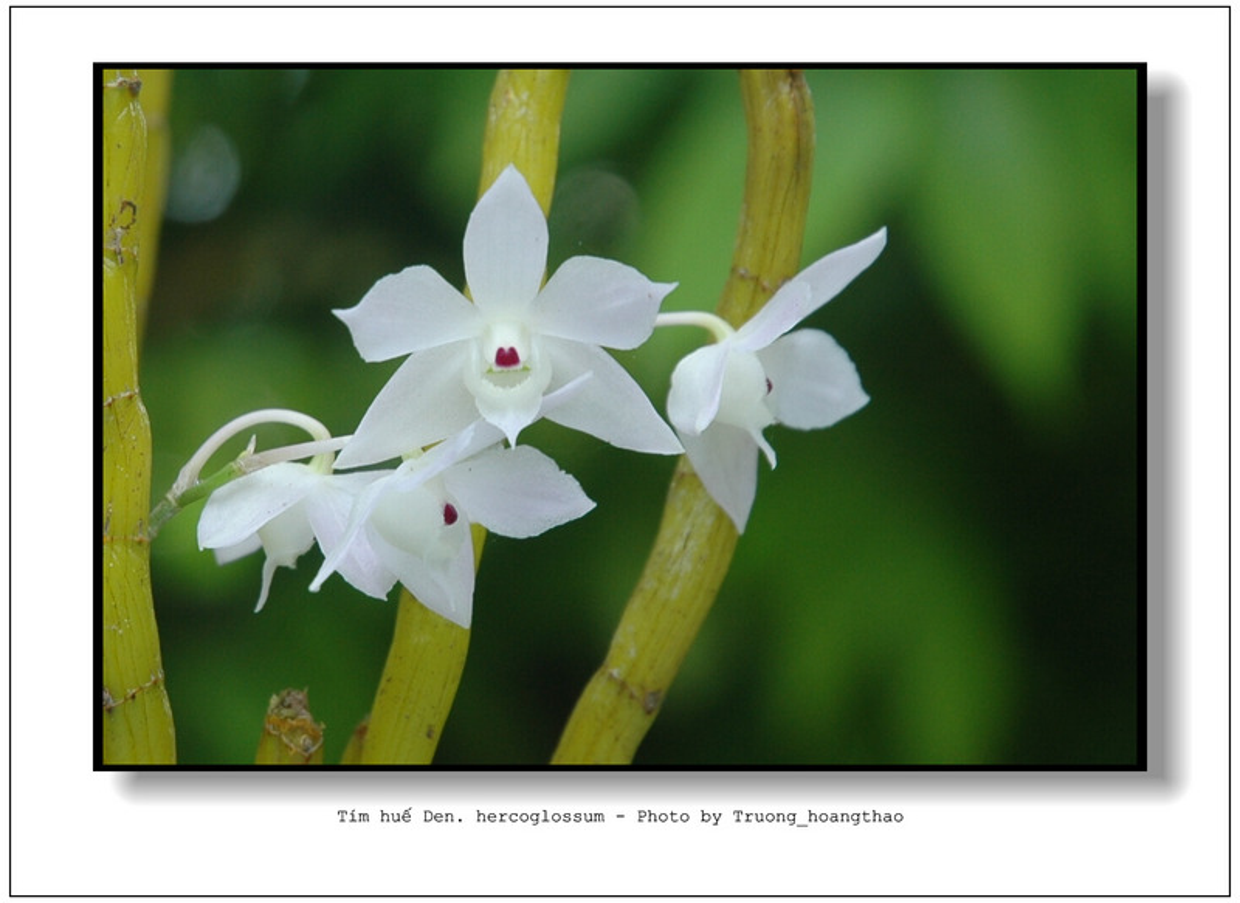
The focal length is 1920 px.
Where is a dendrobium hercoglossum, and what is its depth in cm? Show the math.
Location: (504, 339)
Edges: (365, 358), (653, 321)
Span in pixels = √((653 - 365)² + (358 - 321)²) = 290 px
Actual span ≈ 2.5 cm
Depth = focal length × actual span / span in pixels = 1920 × 2.5 / 290 = 16.6 cm
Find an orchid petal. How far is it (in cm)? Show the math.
Location: (516, 491)
Edges: (444, 479), (592, 505)
Span in pixels = √((592 - 444)² + (505 - 479)²) = 150 px
Actual span ≈ 1.3 cm
Depth = focal length × actual span / span in pixels = 1920 × 1.3 / 150 = 16.6 cm
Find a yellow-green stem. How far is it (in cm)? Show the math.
Location: (687, 502)
Edges: (613, 762), (803, 79)
Span in pixels = √((803 - 613)² + (762 - 79)²) = 709 px
Actual span ≈ 6.9 cm
Depth = focal length × actual span / span in pixels = 1920 × 6.9 / 709 = 18.7 cm
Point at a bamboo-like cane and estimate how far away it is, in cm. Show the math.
Location: (126, 456)
Edges: (117, 70), (135, 762)
Span in pixels = √((135 - 117)² + (762 - 70)²) = 692 px
Actual span ≈ 6.3 cm
Depth = focal length × actual span / span in pixels = 1920 × 6.3 / 692 = 17.5 cm
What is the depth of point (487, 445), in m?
0.167
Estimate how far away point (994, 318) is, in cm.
23.0
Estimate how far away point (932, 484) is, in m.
0.234
